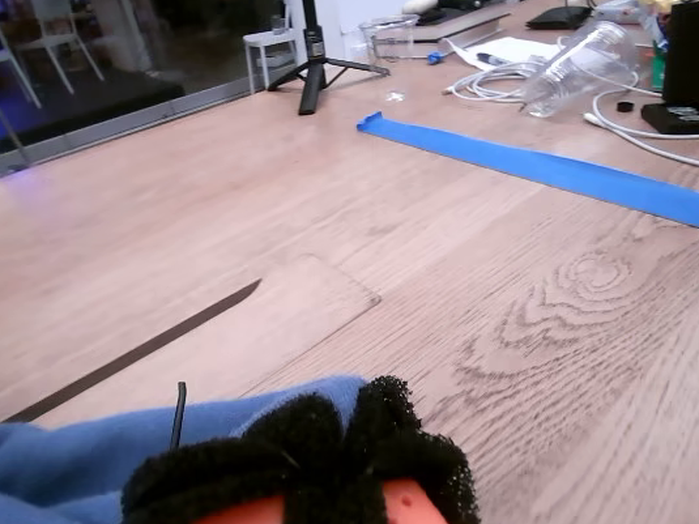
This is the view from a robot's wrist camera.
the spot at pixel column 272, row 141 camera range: 642 millimeters
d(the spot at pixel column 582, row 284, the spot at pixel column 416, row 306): 107 millimeters
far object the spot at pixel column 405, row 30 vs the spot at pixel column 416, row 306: The spot at pixel column 405, row 30
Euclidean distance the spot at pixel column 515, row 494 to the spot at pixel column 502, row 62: 743 millimeters
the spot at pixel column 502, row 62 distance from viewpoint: 771 millimeters
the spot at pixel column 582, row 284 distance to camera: 308 millimeters
